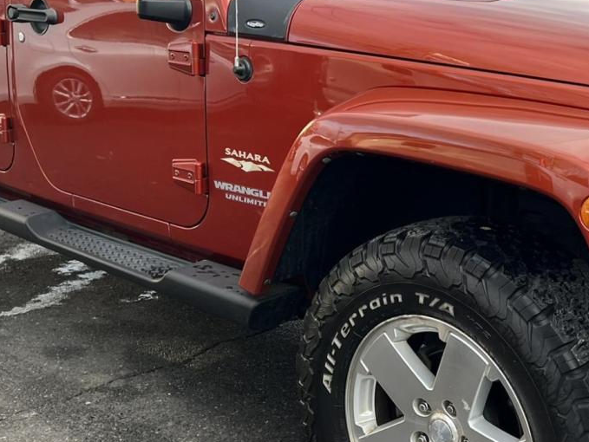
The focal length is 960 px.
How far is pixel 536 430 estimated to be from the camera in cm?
196

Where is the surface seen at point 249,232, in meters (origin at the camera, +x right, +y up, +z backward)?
(-0.13, -0.03, -2.78)

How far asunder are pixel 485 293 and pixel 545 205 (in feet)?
1.49

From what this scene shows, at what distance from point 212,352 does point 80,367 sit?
0.50 meters

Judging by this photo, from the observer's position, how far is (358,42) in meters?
2.39

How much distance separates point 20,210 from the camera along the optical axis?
3.62 meters

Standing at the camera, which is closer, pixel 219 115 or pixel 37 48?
pixel 219 115

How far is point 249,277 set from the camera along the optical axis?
260 cm

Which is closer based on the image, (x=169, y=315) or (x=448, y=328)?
(x=448, y=328)

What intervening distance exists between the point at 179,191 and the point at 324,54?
2.46 ft

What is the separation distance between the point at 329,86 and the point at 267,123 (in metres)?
0.25

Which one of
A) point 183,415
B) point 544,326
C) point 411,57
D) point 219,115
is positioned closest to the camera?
point 544,326

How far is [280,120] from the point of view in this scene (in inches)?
102

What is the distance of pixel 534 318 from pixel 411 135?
1.56 feet

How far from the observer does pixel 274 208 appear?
2440mm

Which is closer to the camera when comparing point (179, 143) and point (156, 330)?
point (179, 143)

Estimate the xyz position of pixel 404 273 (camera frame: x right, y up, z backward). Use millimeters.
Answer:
(246, -116, -2133)

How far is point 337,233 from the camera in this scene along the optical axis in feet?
8.79

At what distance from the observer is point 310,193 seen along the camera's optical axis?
8.10ft

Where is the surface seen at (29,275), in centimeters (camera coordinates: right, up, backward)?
(-129, -26, -492)

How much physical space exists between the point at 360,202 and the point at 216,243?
0.51 m

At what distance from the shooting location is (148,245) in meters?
3.26

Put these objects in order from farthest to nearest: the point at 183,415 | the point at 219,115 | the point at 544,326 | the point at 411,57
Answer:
the point at 183,415
the point at 219,115
the point at 411,57
the point at 544,326
